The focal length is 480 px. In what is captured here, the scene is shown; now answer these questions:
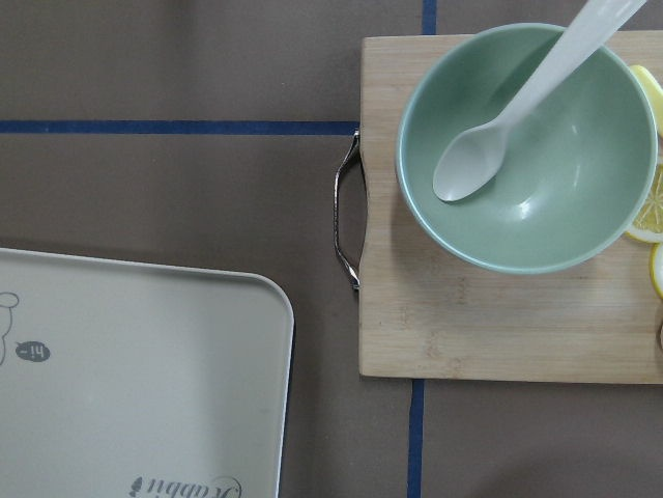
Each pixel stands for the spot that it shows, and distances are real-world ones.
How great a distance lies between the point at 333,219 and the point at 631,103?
196 millimetres

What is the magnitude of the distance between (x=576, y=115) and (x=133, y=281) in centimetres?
32.6

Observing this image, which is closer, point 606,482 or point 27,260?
point 606,482

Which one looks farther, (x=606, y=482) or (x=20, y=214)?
(x=20, y=214)

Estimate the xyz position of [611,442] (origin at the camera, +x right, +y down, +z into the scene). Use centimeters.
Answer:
(20.1, 14.0, 34.4)

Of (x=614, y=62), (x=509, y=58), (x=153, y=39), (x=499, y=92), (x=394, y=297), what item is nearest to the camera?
(x=614, y=62)

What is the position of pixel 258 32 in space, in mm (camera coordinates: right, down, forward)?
(-55, -159, 354)

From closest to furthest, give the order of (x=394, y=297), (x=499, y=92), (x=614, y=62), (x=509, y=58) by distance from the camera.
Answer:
1. (x=614, y=62)
2. (x=509, y=58)
3. (x=499, y=92)
4. (x=394, y=297)

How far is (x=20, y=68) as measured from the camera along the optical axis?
369 mm

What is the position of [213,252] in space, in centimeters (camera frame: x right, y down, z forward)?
(-9.0, 0.4, 36.3)

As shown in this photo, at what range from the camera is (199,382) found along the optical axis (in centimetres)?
36.5

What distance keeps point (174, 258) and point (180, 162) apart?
0.073 m

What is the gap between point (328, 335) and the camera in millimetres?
358

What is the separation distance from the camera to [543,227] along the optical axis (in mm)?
294

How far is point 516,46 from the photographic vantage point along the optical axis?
0.269 metres

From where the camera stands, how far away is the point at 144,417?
1.208 feet

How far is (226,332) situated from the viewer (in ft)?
1.189

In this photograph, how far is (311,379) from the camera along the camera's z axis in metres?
0.360

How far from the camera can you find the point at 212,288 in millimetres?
363

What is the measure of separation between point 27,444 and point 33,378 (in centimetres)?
5.3

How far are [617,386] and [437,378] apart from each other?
0.427ft

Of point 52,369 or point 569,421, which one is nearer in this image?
point 569,421

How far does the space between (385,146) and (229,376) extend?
20.6cm
